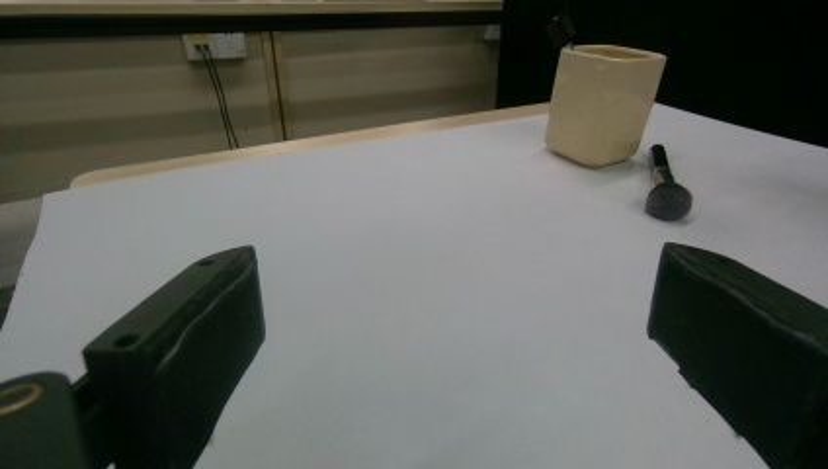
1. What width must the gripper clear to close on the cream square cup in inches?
About 3.7 in.
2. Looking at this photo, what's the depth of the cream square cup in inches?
Looks like 15.8 in.
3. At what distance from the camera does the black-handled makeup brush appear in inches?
The black-handled makeup brush sits about 13.8 in away.
